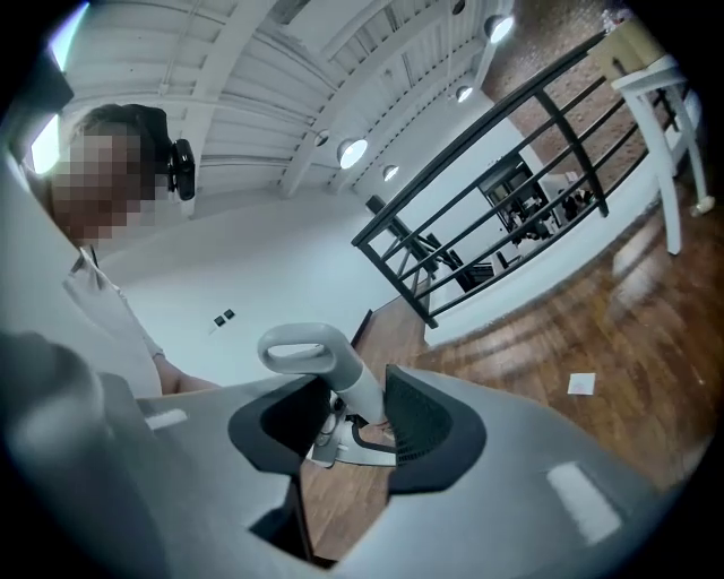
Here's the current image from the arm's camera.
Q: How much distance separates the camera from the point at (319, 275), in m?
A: 2.51 metres
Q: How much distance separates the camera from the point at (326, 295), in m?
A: 2.41 metres
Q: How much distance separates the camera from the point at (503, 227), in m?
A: 4.40 metres
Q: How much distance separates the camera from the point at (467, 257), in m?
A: 4.79 metres
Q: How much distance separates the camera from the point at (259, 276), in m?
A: 1.83 metres
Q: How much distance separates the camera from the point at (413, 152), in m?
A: 4.21 metres
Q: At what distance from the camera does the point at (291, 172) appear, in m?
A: 2.54 metres
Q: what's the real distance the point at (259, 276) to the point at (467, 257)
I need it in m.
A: 5.48 metres
